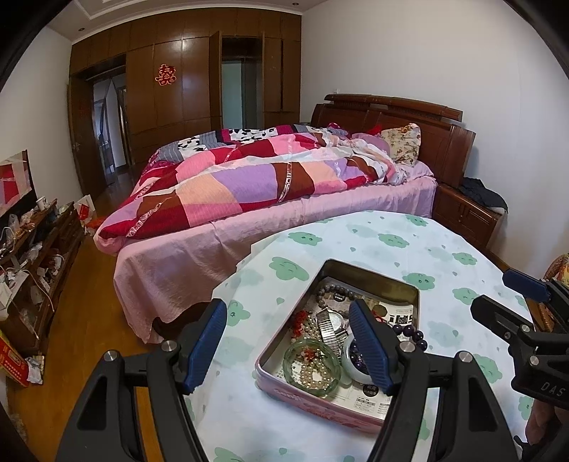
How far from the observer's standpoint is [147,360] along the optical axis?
0.06m

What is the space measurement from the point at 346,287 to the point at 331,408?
0.20 m

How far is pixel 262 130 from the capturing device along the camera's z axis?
194.8 cm

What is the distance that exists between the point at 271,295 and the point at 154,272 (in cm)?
57.9

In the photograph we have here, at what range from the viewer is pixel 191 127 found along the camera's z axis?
8.222ft

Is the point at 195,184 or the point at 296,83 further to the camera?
the point at 296,83

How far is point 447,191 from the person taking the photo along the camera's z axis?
1.19m

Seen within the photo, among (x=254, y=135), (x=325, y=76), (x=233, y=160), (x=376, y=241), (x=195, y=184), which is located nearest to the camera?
(x=376, y=241)

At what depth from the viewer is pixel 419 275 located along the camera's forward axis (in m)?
0.34

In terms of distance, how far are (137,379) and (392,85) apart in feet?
8.08

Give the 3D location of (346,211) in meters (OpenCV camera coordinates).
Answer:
(0.274, -0.155, 0.970)

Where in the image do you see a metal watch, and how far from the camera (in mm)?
(333, 325), 252 mm

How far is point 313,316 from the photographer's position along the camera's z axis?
27.7 cm

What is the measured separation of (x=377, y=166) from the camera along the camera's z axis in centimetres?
114.5

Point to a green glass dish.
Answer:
(311, 366)

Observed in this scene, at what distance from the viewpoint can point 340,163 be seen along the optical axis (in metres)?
1.10

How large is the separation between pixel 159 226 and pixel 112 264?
3.366 ft

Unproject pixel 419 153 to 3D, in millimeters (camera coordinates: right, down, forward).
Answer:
(1047, -723, 1393)

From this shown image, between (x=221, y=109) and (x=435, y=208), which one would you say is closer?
(x=435, y=208)
